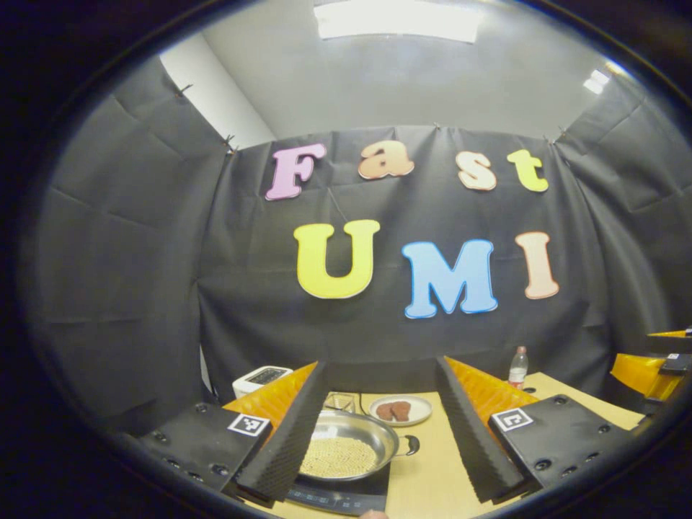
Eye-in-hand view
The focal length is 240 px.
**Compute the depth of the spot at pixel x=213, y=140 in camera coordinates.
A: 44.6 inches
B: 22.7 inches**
A

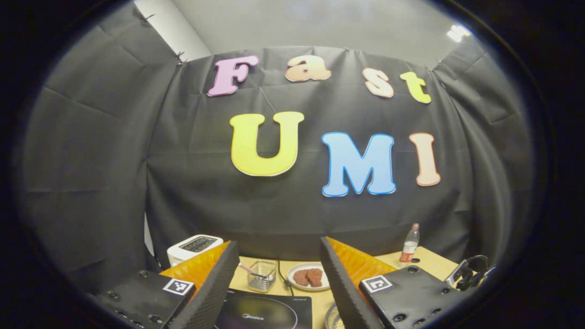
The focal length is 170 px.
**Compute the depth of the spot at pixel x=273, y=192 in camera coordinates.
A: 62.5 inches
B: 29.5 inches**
B

